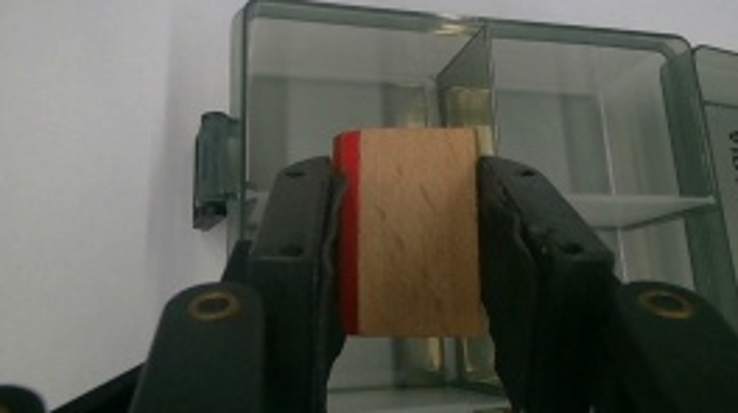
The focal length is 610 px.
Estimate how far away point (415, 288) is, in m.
0.084
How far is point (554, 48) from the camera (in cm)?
17.5
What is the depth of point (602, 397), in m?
0.069
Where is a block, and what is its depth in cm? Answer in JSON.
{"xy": [420, 230], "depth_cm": 8.6}
